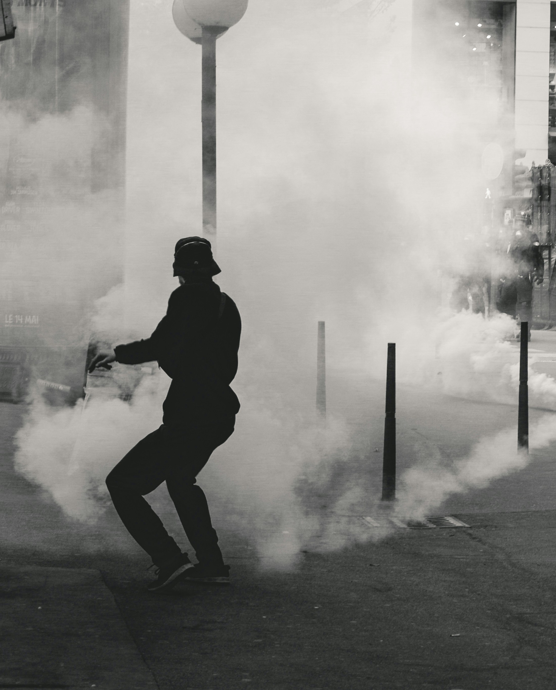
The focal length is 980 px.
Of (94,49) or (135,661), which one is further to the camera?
(94,49)

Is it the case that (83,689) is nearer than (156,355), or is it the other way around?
(83,689)

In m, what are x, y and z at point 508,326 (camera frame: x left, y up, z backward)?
(-3.11, 0.25, -13.27)

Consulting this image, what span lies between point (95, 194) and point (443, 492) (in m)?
3.79

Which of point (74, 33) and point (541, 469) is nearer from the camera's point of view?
point (541, 469)

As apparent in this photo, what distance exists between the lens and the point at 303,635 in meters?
3.16

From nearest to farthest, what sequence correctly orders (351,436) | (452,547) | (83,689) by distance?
(83,689) → (452,547) → (351,436)

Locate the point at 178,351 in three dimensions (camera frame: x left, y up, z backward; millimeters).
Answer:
(362, -25, -3572)

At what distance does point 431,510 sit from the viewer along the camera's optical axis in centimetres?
508

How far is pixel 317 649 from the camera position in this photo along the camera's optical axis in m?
3.04

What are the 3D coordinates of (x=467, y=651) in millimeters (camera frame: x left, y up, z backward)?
(-591, -953, -3053)

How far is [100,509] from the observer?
488 centimetres

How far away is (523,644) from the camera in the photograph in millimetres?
3119

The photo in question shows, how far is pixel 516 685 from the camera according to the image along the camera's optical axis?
110 inches

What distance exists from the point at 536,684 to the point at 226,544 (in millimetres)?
1834

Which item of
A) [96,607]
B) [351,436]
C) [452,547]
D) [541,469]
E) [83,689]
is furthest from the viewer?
[351,436]

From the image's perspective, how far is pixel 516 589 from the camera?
3.73 m

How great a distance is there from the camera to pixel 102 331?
5.96 metres

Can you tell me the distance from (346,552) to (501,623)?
1.04m

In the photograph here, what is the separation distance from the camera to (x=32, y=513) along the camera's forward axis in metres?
4.82

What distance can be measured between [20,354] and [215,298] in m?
4.95

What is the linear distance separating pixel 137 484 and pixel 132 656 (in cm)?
76

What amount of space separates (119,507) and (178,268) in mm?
903
